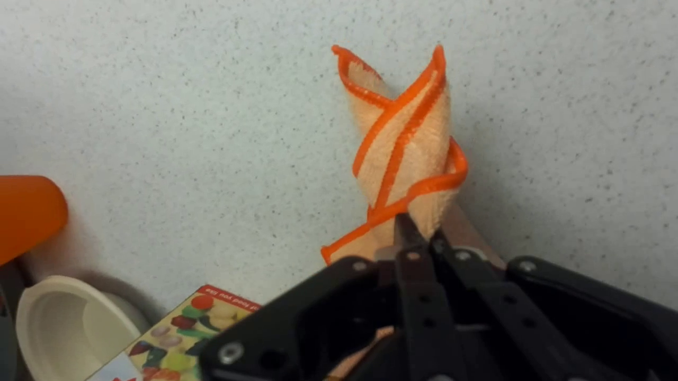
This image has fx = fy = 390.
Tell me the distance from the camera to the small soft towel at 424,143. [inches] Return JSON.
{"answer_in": 6.1}
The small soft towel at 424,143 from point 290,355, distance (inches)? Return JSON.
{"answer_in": 3.9}
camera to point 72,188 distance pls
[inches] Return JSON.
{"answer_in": 12.9}
